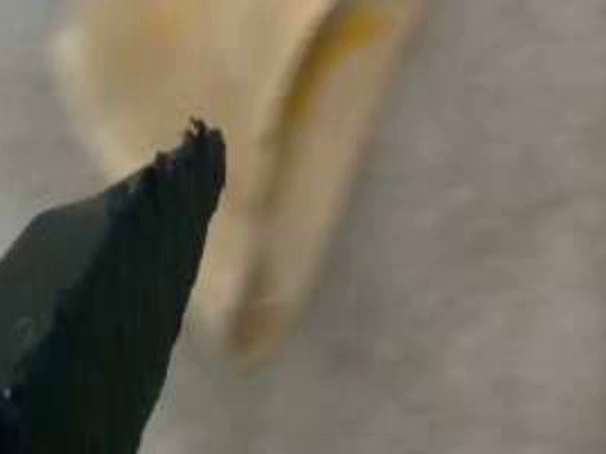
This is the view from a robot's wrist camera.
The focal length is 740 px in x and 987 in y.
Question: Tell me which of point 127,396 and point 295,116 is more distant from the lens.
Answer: Point 295,116

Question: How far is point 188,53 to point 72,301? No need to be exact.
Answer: 20 centimeters

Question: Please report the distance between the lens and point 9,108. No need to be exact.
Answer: 34 centimeters

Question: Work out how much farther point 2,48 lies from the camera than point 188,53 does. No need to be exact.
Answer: 7 centimeters

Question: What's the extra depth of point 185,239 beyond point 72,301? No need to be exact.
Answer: 3 centimeters

